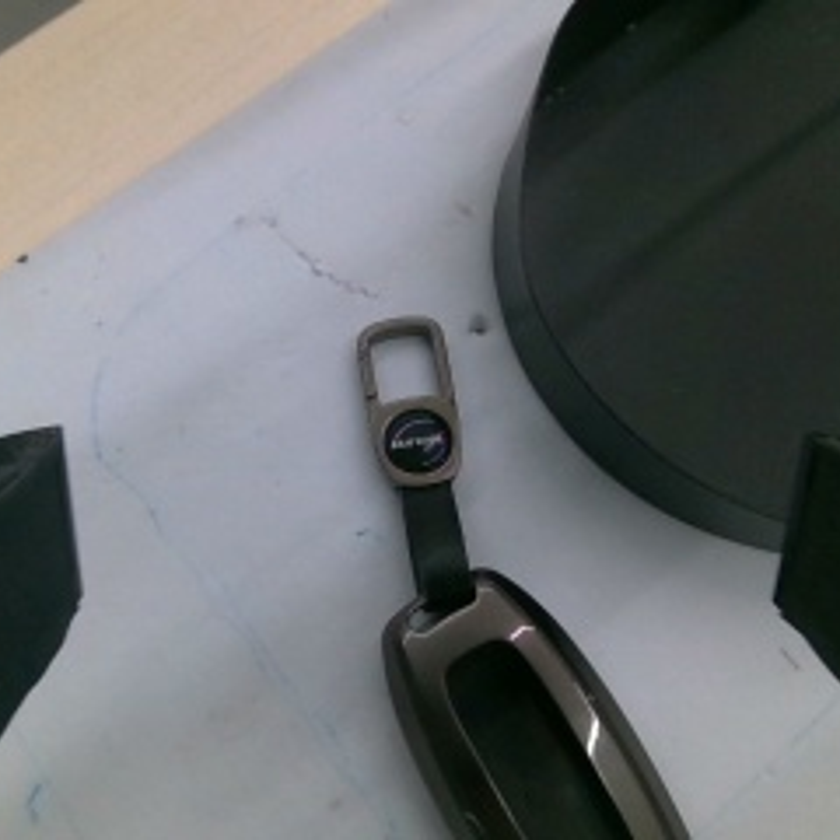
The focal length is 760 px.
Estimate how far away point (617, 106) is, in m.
0.20
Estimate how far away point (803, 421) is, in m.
0.18
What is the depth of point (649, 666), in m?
0.17
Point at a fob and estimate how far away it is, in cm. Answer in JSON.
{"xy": [526, 750], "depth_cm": 14.7}
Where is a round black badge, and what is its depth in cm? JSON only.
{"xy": [418, 435], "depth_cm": 17.6}
